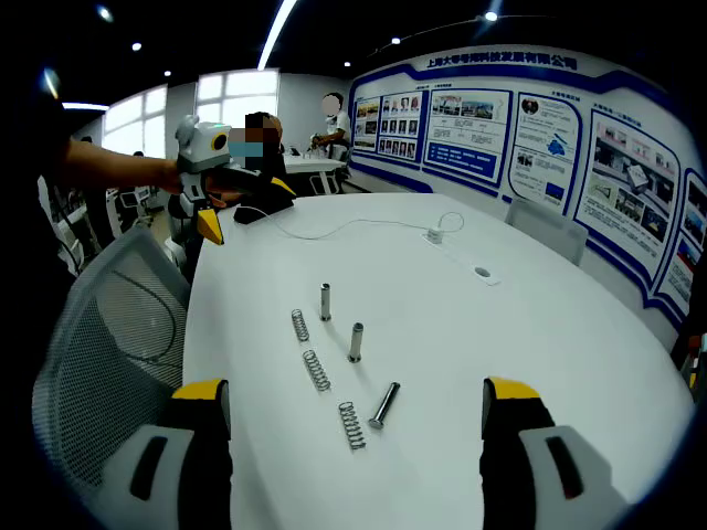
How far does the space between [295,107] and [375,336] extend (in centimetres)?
482.6

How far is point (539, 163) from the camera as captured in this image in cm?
140.5

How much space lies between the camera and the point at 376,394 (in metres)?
0.237

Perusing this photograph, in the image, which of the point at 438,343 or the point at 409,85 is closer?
the point at 438,343

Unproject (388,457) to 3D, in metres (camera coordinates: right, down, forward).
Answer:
(0.030, 0.178, 0.172)

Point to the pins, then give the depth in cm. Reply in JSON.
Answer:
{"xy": [357, 341], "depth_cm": 25.6}

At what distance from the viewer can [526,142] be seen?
144.1cm

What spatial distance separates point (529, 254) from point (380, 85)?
3857 millimetres

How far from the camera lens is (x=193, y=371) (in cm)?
22.2

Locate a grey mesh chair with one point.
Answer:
[120,331]

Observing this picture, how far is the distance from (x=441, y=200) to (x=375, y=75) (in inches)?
142.19

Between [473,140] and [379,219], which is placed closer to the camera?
[379,219]

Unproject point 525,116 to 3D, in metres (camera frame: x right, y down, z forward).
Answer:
(1.519, -1.420, 1.325)

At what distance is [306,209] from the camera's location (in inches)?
30.42

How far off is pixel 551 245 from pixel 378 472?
108.6 cm

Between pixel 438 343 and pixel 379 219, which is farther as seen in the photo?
pixel 379 219

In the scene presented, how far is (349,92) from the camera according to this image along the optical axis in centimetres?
378.5

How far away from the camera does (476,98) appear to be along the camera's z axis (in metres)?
1.693

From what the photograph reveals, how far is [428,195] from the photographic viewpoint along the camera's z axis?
1137 mm
